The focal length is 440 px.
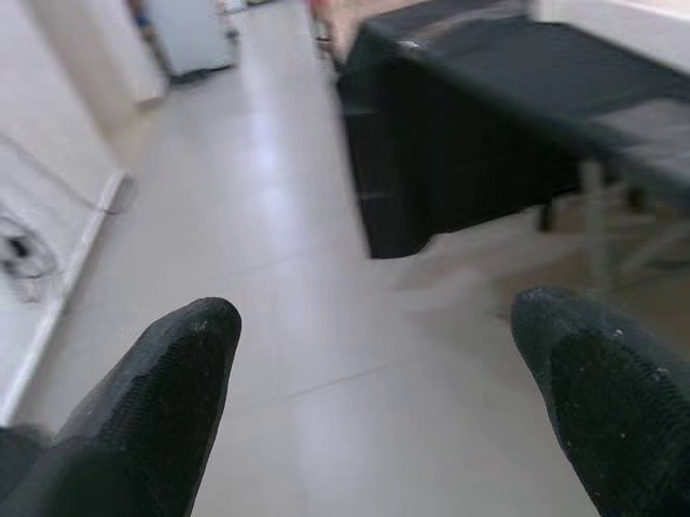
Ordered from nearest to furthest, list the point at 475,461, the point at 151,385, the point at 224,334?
the point at 151,385
the point at 224,334
the point at 475,461

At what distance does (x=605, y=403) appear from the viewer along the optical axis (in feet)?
0.233

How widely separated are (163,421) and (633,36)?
0.522m

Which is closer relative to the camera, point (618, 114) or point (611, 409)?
point (611, 409)

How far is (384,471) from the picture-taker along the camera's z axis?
82.2cm

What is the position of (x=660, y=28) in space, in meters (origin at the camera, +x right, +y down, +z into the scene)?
(0.279, -0.206, 0.391)

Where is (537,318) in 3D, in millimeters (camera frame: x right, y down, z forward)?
(39, 12, 90)

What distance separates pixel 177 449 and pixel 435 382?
2.986 ft

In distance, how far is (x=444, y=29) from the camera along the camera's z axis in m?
0.590

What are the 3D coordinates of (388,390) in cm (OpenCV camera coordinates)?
(8.6, 28.2, 93.2)

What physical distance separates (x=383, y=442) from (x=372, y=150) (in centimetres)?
57.0

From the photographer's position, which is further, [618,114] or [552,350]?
[618,114]

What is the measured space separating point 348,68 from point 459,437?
0.721 meters

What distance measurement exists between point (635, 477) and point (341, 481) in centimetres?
85.3

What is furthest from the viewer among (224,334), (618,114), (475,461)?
(475,461)

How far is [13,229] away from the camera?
1.183 m

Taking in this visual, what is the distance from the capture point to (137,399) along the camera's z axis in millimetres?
64

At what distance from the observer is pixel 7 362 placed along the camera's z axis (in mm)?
1060

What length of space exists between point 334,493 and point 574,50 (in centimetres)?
78.9

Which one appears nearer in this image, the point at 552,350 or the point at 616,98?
the point at 552,350

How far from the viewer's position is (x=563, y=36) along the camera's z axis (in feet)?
1.582

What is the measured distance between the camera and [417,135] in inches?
33.04

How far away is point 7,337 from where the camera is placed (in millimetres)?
1079
